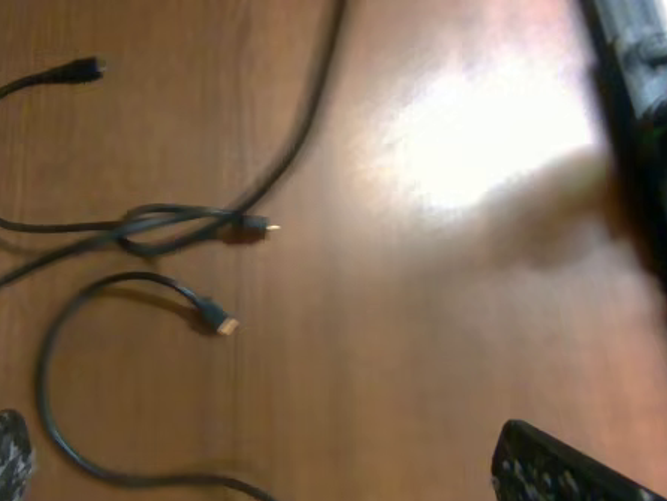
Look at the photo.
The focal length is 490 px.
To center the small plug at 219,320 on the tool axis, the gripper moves 3.7 cm to the left and 10.9 cm down.
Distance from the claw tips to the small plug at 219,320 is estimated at 24.7 cm.
